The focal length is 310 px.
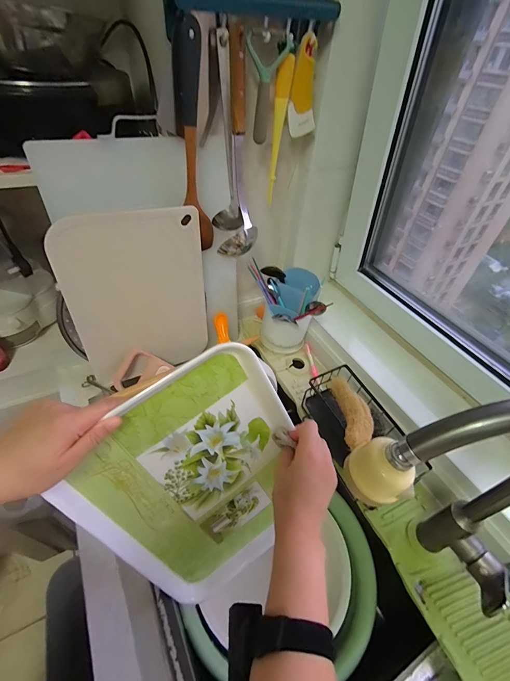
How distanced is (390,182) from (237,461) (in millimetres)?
616

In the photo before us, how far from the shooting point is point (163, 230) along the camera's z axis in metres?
0.57

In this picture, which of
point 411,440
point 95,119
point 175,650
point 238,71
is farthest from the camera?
point 95,119

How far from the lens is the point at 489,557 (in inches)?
16.32

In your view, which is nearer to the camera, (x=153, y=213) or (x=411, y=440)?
(x=411, y=440)

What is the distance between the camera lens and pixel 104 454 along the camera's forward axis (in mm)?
353

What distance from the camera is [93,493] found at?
1.694 ft

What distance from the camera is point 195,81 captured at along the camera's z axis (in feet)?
1.50

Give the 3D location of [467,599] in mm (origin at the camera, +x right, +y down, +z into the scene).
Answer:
(299, 365, 441)

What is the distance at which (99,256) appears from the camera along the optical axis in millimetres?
561

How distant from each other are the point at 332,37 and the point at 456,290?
1.751 feet

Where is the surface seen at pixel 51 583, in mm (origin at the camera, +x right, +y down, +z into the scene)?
(-710, 845, 1089)

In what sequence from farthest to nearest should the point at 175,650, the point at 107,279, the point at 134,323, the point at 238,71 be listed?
the point at 134,323
the point at 107,279
the point at 238,71
the point at 175,650

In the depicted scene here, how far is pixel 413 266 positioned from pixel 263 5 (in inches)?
21.93

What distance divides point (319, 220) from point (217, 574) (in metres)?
0.73

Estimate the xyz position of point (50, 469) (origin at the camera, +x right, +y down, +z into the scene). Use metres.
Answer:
(-0.187, 0.118, 0.286)

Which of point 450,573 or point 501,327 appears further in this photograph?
point 501,327

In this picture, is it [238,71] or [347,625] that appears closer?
[238,71]

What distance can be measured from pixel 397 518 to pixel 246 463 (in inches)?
11.83

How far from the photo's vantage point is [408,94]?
53.2 cm

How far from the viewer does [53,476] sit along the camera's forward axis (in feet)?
0.95

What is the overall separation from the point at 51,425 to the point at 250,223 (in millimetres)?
462

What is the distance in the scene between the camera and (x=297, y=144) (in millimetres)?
632
